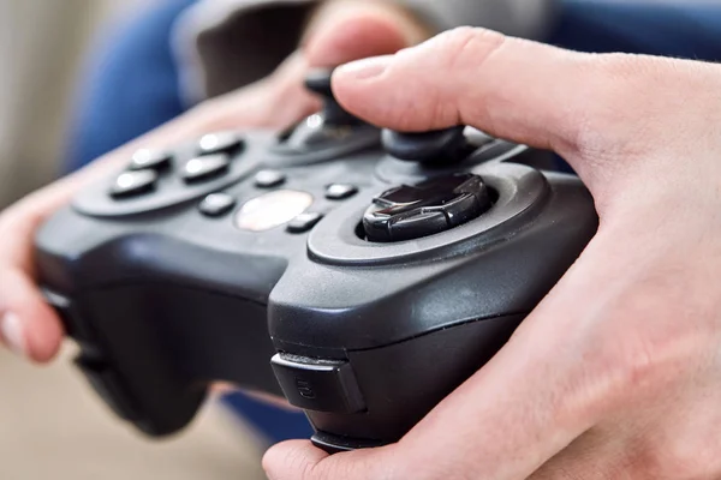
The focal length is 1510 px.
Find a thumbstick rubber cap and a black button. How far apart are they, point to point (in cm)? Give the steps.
Thumbstick rubber cap: pixel (427, 145), depth ≈ 31.9 cm
Black button: pixel (425, 208), depth ≈ 29.1 cm
Difference in the image plane ≈ 1.4 cm
Depth difference = 31.9 − 29.1 = 2.8 cm
Total distance = √(difference in the image plane² + depth difference²) = √(1.4² + 2.8²) = 3.1 cm
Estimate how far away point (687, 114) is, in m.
0.28
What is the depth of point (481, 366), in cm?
27.5
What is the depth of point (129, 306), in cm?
35.2
